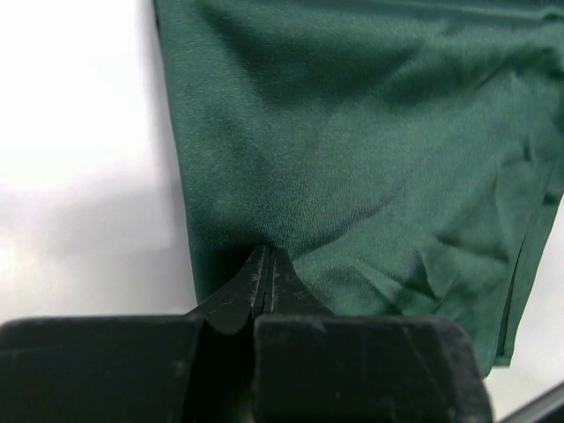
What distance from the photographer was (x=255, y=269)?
113mm

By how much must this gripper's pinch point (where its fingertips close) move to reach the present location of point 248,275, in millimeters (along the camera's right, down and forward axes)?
(-5, 2, -43)

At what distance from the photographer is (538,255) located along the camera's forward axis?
0.247 meters

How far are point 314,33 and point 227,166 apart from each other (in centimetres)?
5.8

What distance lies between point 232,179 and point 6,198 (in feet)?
0.236

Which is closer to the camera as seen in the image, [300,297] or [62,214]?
[300,297]

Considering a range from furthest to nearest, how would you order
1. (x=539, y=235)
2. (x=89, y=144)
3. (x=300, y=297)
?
(x=539, y=235) > (x=89, y=144) > (x=300, y=297)

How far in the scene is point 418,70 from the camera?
0.149 metres

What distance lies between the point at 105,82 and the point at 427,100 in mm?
134

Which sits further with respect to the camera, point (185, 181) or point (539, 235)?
point (539, 235)

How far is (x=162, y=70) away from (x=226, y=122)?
2.6 cm

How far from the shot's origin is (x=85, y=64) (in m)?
0.103

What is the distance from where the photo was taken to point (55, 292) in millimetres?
123

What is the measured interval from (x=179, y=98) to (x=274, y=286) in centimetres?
7.0

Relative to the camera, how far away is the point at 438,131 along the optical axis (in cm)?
16.9

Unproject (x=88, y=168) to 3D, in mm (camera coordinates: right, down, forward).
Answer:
(-65, -16, 113)

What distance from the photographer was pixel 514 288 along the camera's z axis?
247 millimetres

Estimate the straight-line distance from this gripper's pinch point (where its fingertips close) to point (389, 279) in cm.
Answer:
7.5

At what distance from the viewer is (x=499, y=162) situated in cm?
19.4

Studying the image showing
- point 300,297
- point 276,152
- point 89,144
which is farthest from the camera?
point 276,152

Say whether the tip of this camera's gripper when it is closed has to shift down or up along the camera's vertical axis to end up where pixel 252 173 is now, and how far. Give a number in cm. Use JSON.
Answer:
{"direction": "up", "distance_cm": 3.3}

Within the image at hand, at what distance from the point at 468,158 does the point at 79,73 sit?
18.0cm

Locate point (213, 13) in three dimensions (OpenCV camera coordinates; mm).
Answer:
(-23, -65, 110)

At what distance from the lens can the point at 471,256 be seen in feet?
0.696

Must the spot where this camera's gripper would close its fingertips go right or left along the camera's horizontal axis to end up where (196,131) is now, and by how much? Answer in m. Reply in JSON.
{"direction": "left", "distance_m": 0.025}

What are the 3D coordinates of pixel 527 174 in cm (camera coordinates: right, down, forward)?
(14.9, -2.5, 20.9)

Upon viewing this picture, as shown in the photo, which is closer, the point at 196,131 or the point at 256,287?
the point at 256,287
